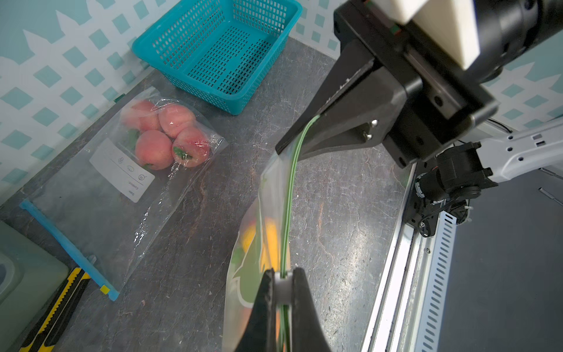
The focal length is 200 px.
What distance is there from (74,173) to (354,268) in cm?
59.9

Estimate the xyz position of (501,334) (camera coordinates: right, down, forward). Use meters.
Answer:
(0.419, 0.296, 0.378)

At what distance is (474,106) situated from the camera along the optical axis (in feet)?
0.32

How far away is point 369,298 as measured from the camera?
0.38 m

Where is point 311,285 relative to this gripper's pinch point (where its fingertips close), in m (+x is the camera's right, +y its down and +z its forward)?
(0.052, 0.156, 0.281)

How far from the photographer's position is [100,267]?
349 millimetres

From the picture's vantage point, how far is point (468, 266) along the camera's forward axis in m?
0.42

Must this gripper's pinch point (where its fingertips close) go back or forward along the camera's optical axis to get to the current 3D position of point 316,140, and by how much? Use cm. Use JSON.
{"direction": "forward", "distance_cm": 3.7}

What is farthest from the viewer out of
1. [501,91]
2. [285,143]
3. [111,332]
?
[501,91]

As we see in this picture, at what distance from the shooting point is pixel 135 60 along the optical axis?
1.695 ft

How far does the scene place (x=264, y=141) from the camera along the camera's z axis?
480 mm

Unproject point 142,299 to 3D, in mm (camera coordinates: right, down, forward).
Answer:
(-245, 211, 342)

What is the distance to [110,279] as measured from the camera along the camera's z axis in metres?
0.34

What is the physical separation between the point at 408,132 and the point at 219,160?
0.39m

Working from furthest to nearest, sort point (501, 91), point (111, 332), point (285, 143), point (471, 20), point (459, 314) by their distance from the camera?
point (501, 91)
point (459, 314)
point (111, 332)
point (285, 143)
point (471, 20)

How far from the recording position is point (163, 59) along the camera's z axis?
18.64 inches

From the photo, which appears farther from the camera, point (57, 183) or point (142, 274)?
point (57, 183)

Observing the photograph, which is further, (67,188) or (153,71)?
(153,71)

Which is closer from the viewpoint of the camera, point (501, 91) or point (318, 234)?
point (318, 234)

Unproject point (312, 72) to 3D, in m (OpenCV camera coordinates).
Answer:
(0.085, -0.270, 0.581)

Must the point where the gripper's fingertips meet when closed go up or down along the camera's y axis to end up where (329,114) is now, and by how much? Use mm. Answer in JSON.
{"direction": "up", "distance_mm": 83}

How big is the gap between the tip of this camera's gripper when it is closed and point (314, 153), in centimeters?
8.6

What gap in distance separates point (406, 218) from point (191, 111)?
0.53 metres

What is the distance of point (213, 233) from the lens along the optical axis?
393mm

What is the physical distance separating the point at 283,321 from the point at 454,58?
145mm

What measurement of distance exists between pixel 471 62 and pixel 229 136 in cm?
43.9

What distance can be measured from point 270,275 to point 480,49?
15.4 centimetres
